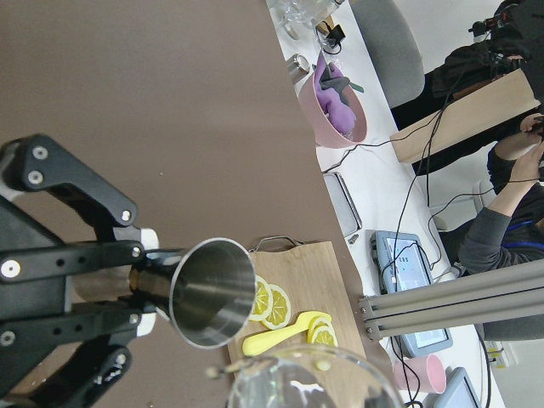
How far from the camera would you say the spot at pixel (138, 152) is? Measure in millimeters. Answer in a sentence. The estimated depth of the spot at pixel (138, 152) from the camera is 470 mm.
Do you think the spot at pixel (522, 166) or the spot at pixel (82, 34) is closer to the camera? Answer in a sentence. Between the spot at pixel (522, 166) and the spot at pixel (82, 34), the lens is nearest to the spot at pixel (82, 34).
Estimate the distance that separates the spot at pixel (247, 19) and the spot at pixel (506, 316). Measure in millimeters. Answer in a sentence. A string stretched from the spot at pixel (247, 19) to the spot at pixel (506, 316) would measure 648 mm.
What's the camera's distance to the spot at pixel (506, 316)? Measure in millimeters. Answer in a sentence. The spot at pixel (506, 316) appears at a camera distance of 508 mm.
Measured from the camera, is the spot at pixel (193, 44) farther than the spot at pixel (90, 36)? Yes.
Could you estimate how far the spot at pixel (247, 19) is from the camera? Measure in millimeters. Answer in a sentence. The scene depth at the spot at pixel (247, 19) is 740 mm.
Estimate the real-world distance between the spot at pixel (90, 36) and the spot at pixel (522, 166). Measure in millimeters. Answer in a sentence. The real-world distance between the spot at pixel (90, 36) and the spot at pixel (522, 166) is approximately 1106 mm.
